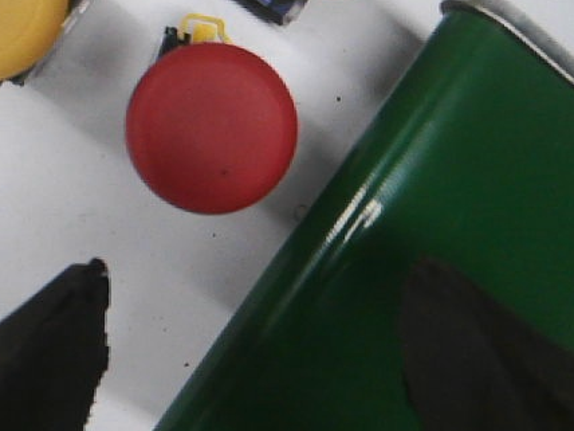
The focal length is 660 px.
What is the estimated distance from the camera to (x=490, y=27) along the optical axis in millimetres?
159

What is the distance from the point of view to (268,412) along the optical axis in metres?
0.166

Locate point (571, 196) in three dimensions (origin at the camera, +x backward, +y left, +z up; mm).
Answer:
(-173, -73, 5)

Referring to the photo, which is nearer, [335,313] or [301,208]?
[335,313]

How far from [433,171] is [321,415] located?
6.6 cm

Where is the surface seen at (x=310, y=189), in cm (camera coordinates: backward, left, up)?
(-22.9, -0.8, 0.9)

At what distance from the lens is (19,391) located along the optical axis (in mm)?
85

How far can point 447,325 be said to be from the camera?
107mm

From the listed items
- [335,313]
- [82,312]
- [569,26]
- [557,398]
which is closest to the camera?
[557,398]

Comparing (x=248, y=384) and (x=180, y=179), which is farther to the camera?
(x=248, y=384)

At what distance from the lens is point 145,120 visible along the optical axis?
13.8 cm

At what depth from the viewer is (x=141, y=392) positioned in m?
0.232

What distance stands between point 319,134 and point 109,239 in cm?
7.9

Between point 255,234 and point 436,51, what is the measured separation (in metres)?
0.093

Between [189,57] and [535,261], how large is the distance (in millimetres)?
103

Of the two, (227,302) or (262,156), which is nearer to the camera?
(262,156)

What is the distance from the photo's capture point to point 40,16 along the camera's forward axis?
0.424 feet

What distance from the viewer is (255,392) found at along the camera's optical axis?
0.165m

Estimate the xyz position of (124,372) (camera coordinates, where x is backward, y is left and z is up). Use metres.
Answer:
(-0.229, 0.056, -0.053)

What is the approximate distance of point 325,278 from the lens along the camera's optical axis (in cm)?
16.2

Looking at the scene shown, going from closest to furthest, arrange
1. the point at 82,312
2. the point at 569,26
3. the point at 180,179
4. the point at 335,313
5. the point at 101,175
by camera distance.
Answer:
the point at 82,312
the point at 180,179
the point at 335,313
the point at 101,175
the point at 569,26
